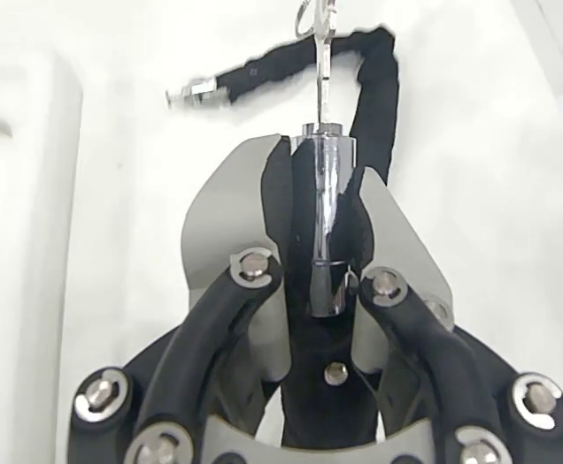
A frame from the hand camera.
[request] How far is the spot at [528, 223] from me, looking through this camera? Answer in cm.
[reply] Somewhere near 28.0 cm.
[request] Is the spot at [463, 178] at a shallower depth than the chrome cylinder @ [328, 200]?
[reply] No.
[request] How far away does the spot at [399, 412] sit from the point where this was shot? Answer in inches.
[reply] Estimated at 3.4 in.
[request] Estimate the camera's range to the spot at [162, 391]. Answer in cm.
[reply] Looks like 7.4 cm.
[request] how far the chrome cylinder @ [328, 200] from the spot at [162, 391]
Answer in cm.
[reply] That's roughly 6.5 cm.
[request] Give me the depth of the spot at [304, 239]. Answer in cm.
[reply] I'd estimate 12.2 cm.
